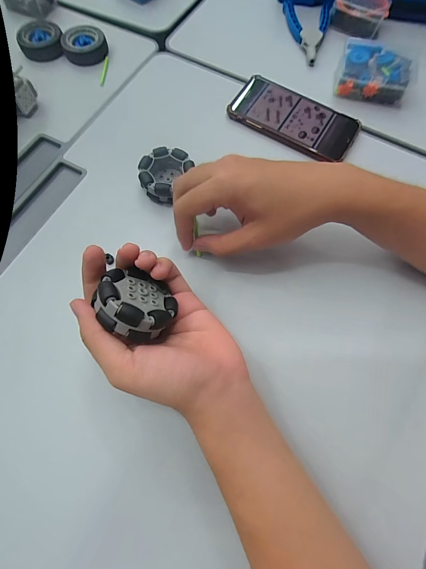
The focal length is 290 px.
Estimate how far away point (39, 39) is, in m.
0.403
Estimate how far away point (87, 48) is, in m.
0.401
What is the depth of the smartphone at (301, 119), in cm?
37.5
